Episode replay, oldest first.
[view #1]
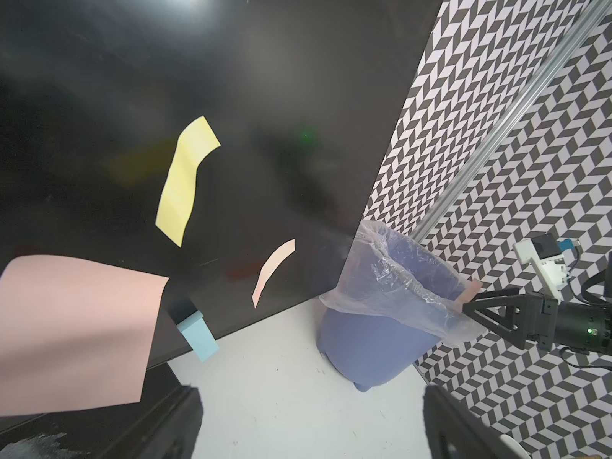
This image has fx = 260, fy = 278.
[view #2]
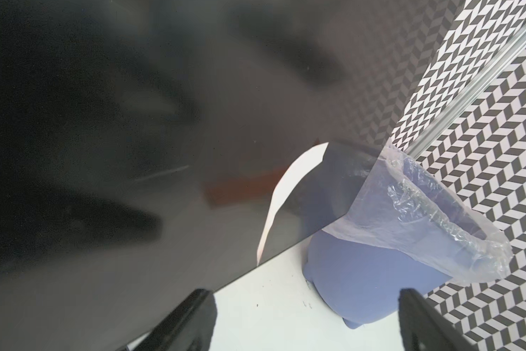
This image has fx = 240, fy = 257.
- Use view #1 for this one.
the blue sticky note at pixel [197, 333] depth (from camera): 0.228 meters.
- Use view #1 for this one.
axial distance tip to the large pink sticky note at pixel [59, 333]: 0.043 meters.
